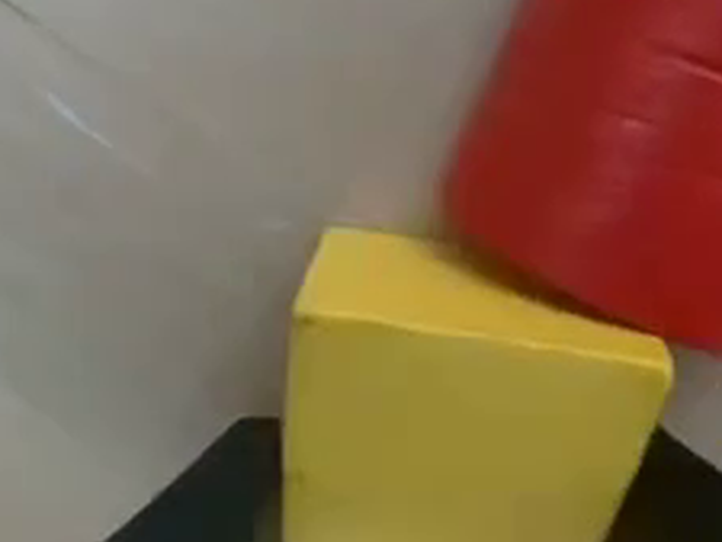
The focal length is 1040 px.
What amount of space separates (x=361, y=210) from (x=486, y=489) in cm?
2.9

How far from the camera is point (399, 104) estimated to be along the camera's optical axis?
0.097m

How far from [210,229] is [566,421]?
0.039 m

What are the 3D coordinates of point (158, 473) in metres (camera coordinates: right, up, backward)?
(-0.021, -0.021, -0.109)

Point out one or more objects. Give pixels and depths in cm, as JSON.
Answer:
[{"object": "red cylinder", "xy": [710, 126], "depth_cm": 7.8}]

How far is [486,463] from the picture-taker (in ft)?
0.289

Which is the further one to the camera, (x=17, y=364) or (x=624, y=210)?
(x=17, y=364)

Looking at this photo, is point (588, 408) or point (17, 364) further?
point (17, 364)

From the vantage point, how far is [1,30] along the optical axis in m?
0.098

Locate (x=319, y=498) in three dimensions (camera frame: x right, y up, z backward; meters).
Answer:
(-0.004, -0.020, -0.092)

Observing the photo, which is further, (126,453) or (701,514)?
(126,453)

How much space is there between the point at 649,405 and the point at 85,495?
60mm

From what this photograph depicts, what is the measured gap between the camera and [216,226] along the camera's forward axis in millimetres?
101

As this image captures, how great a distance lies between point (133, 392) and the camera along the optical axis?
10.7cm

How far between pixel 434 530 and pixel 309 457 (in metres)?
0.013

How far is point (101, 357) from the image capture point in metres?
0.106

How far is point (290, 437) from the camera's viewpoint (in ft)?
0.291

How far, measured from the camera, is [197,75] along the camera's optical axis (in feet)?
0.320
